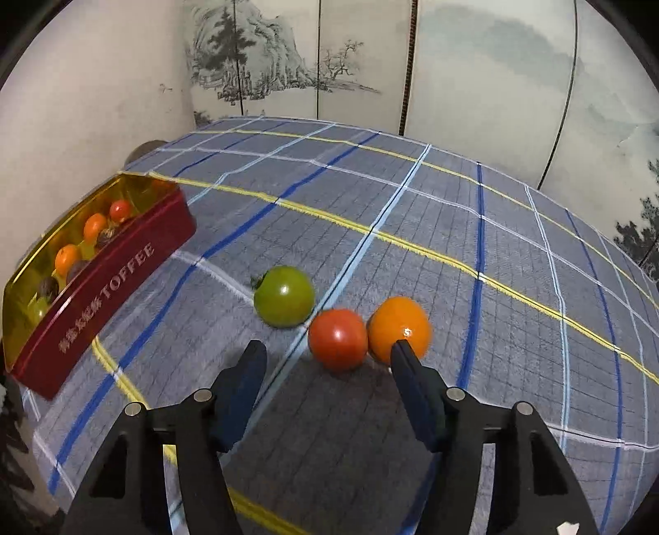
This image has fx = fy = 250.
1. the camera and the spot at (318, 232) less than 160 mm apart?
No.
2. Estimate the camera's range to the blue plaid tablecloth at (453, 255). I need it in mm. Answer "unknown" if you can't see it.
About 210 mm.
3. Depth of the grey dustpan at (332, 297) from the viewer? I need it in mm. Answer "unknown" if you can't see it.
unknown
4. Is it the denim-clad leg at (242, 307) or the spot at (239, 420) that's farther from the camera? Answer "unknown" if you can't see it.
unknown
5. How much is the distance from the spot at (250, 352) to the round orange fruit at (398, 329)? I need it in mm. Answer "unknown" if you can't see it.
About 75 mm.
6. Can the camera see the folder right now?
No.
